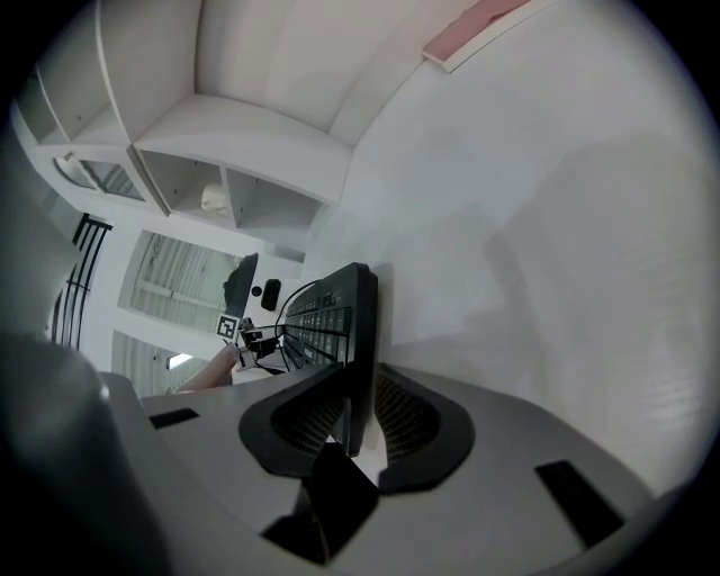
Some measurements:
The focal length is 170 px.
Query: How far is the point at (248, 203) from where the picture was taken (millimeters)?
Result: Approx. 457 millimeters.
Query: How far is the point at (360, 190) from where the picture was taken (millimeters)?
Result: Approx. 263 millimeters.
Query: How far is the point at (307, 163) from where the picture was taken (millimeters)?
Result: Approx. 312 millimeters.
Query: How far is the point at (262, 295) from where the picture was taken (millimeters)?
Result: Approx. 790 millimeters.
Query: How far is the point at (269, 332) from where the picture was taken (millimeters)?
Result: Approx. 421 millimeters.
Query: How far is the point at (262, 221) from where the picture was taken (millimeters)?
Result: Approx. 489 millimeters.
